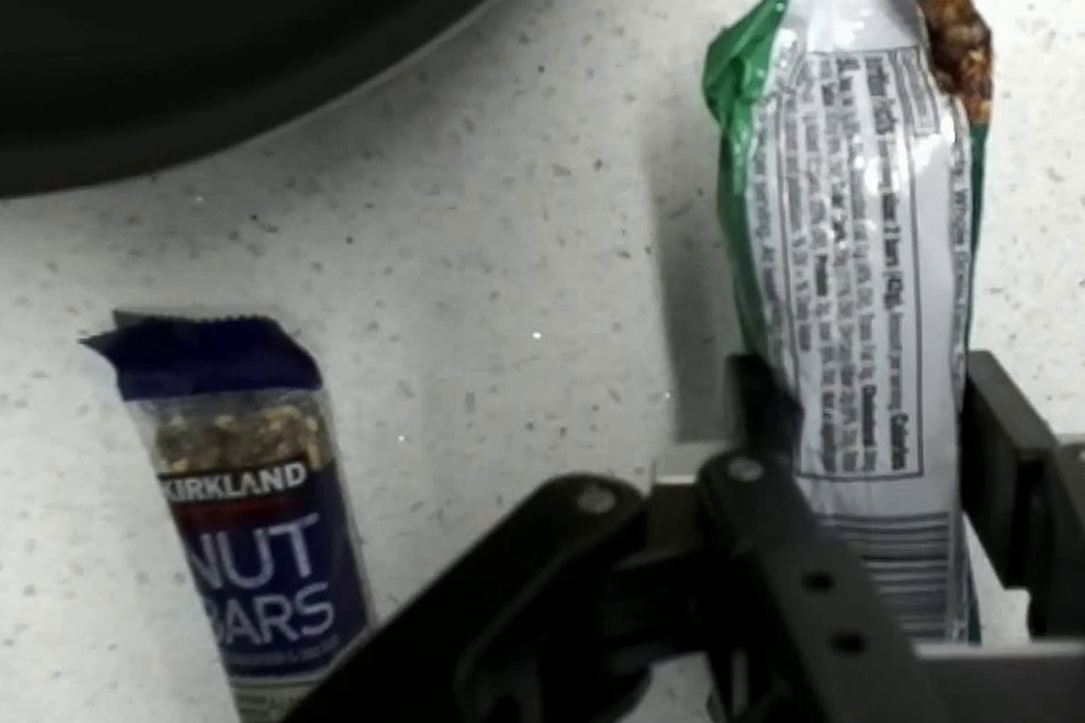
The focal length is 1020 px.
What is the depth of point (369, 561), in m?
0.227
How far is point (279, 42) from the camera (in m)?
0.183
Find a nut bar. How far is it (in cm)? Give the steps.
Location: (254, 505)
Edge pixels: (177, 530), (338, 465)
Size in the image = sqrt((338 - 177)^2 + (530 - 465)^2) = 174 px
Real size: about 3.3 cm
Distance = focal length * real size / size in the image = 1020 * 3.3 / 174 = 19.3 cm
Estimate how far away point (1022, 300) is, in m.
0.209
